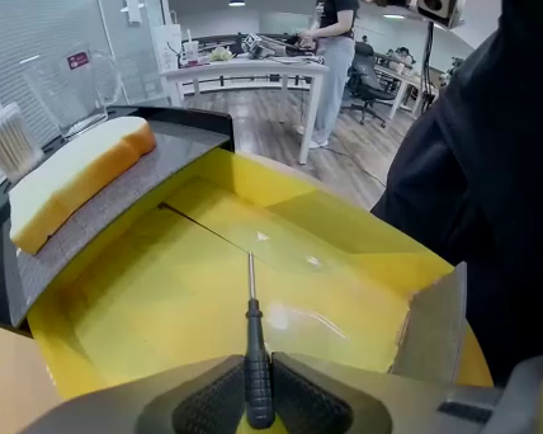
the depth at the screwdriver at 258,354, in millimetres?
94 mm
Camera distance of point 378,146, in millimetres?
1809 mm
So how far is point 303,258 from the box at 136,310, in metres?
0.133 m
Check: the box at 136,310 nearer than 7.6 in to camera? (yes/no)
yes
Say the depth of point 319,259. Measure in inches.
5.7 in
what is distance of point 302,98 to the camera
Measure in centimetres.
262.4 cm
